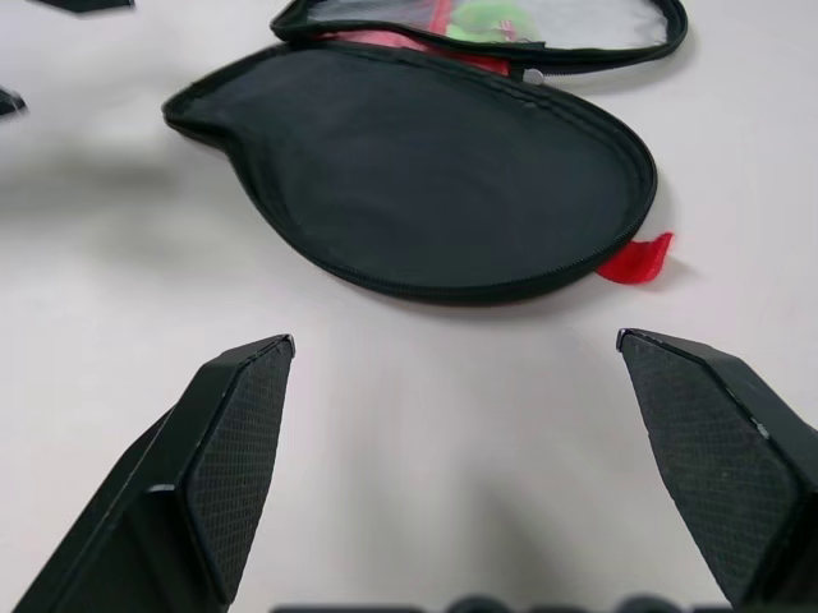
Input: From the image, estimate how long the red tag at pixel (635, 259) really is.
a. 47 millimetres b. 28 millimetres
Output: b
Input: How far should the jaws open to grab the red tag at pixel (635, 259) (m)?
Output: 0.019 metres
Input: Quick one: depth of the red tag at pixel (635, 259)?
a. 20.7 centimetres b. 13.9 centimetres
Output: a
